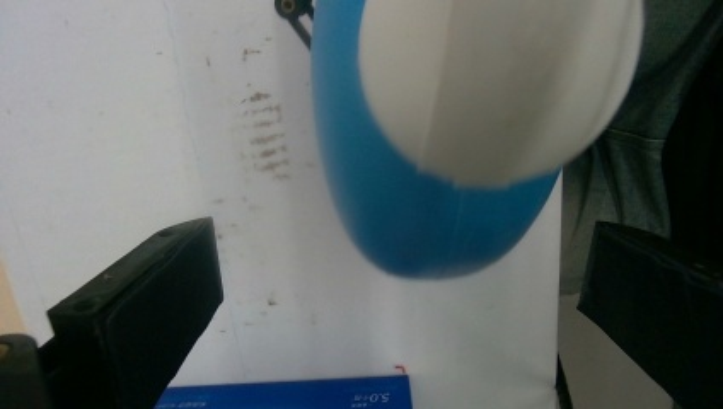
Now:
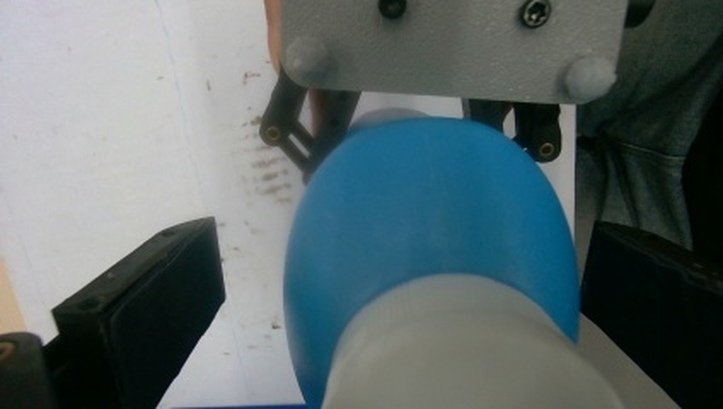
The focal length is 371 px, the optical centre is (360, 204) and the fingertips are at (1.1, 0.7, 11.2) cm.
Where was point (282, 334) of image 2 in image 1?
[278, 311]
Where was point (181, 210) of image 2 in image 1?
[179, 186]
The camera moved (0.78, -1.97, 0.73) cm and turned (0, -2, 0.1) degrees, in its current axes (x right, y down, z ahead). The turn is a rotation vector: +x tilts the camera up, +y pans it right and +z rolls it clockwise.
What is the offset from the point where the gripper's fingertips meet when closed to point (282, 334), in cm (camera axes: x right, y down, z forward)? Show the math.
Same point in image 1: (278, 311)
Lens distortion: small
Corrected for the turn = (278, 311) rotated by (0, 2, -0.1) degrees = (292, 310)
Parallax in y = 310 - 334 = -24 px
Pixels from centre = 310 - 204 = 106 px
Depth = (focal length × move down - pixels from centre × move ahead) / parallax = (371 × (-1.97) - 106 × 0.73) / (-24) = (-730.87 - 77.38) / (-24) = -808.25 / (-24) = 33.7 cm
Right of the camera ≈ -7.1 cm
Down from the camera ≈ 12.0 cm
From the fingertips = (right, down, depth) - fingertips = (-7.1, 12.0, 33.7) - (1.1, 0.7, 11.2) = (-8.2, 11.3, 22.5) cm
Between the fingers? no
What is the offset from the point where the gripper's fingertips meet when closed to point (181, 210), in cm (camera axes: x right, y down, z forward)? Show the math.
Same point in image 1: (179, 186)
Lens distortion: small
Corrected for the turn = (179, 186) rotated by (0, 2, -0.1) degrees = (195, 187)
Parallax in y = 187 - 210 = -23 px
Pixels from centre = 187 - 204 = -17 px
Depth = (focal length × move down - pixels from centre × move ahead) / parallax = (371 × (-1.97) - (-17) × 0.73) / (-23) = (-730.87 - (-12.41)) / (-23) = -718.46 / (-23) = 31.2 cm
Right of the camera = (x - centre x) × depth / focal length = (181 - 360) × 31.2 / 371 = -15.1 cm
Down from the camera = (y - centre y) × depth / focal length = (210 - 204) × 31.2 / 371 = 0.5 cm
From the fingertips = (right, down, depth) - fingertips = (-15.1, 0.5, 31.2) - (1.1, 0.7, 11.2) = (-16.2, -0.2, 20.0) cm
Between the fingers? no
